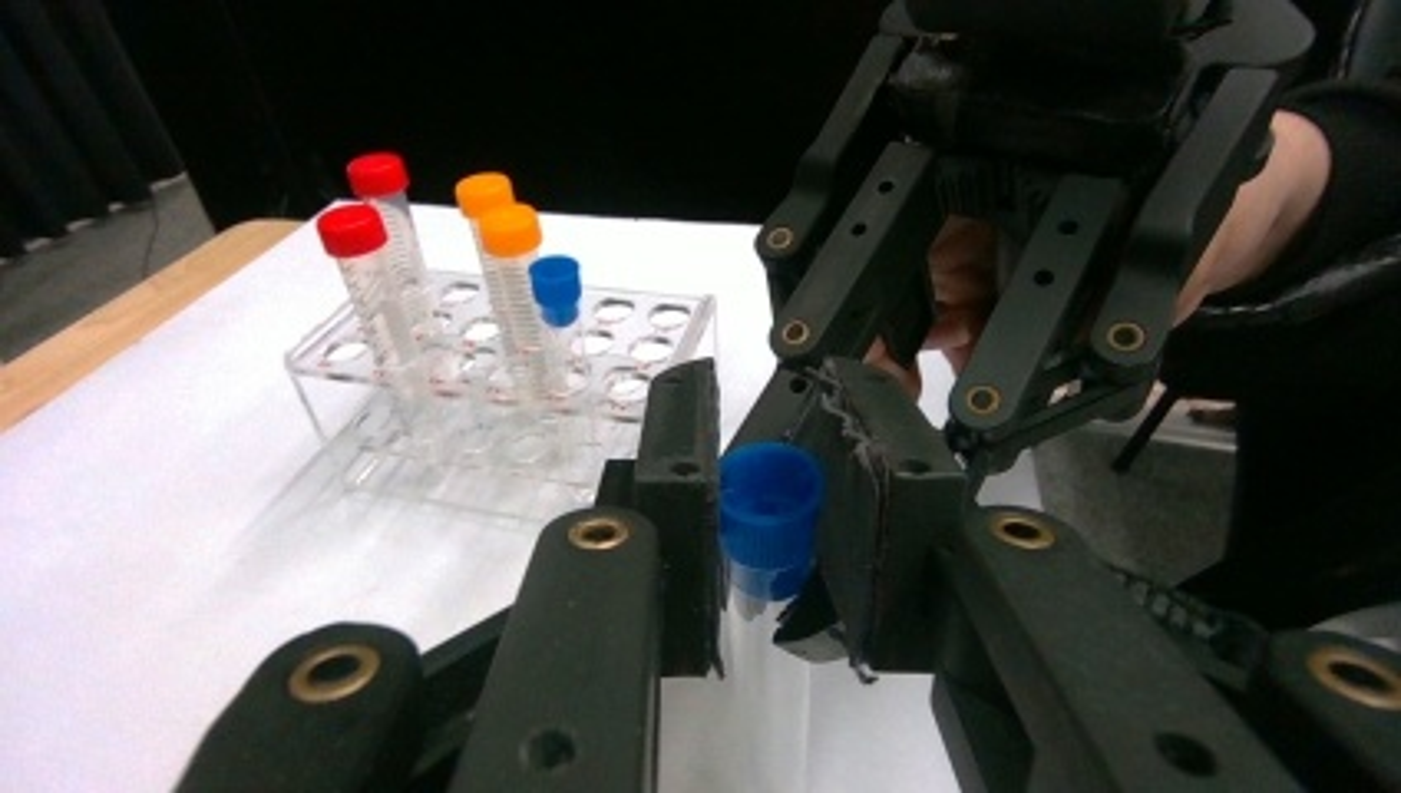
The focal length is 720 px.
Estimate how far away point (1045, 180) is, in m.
0.128
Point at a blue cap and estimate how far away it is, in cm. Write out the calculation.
Location: (771, 470)
Opposite edges: (771, 444), (771, 599)
Span in pixels = 599 - 444 = 155 px
Actual span ≈ 2.1 cm
Depth = focal length * actual span / span in pixels = 720 * 2.1 / 155 = 9.8 cm
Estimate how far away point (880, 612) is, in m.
0.077
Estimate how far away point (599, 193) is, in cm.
103.7
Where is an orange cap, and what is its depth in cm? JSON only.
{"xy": [507, 223], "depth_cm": 25.1}
